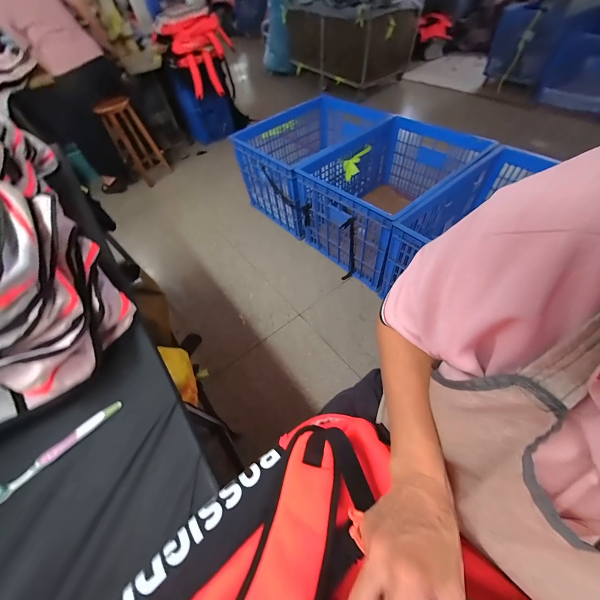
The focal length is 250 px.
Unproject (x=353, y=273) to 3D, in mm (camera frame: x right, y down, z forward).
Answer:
(312, -152, 1469)

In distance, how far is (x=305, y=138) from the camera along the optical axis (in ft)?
6.564

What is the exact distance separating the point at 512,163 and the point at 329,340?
1233 mm

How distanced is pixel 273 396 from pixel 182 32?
2.722 meters

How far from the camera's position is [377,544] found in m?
0.210

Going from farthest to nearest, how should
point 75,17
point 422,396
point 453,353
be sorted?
point 75,17, point 422,396, point 453,353

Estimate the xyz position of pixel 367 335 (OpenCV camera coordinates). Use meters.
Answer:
(0.332, 0.174, 1.261)

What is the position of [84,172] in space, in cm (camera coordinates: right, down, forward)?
(-174.8, -103.2, 206.2)

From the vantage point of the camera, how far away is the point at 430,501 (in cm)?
22.8

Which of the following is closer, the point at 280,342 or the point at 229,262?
the point at 280,342

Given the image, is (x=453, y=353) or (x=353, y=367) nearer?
(x=453, y=353)

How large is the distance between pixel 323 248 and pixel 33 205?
1.287m

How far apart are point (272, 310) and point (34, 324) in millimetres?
1059

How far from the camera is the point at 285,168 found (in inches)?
52.11

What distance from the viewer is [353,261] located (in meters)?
1.412

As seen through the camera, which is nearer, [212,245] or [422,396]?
[422,396]

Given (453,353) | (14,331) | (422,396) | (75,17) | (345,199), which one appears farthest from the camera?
(75,17)

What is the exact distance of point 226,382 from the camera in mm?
1103

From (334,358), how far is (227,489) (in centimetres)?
91.0

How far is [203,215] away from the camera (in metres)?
2.161

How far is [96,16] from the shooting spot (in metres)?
1.694

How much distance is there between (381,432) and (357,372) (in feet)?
2.704

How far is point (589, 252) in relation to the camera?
135 mm
